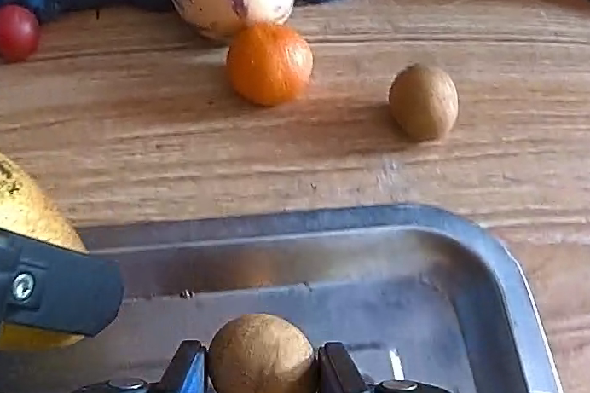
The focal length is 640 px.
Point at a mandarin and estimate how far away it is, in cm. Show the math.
Position in the image: (268, 64)
Opposite edges: (226, 57), (312, 71)
Apparent size = sqrt((312 - 226)^2 + (71 - 57)^2) = 87 px
True size: about 3.3 cm
Depth = focal length * true size / apparent size = 640 * 3.3 / 87 = 24.3 cm
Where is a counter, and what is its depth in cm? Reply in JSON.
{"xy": [554, 130], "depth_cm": 24.3}
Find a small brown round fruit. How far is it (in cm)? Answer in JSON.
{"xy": [262, 369], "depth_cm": 13.4}
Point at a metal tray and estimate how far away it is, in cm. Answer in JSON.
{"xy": [460, 267], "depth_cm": 19.6}
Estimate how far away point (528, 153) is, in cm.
23.6
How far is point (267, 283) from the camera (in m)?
0.20
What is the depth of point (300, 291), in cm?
20.1
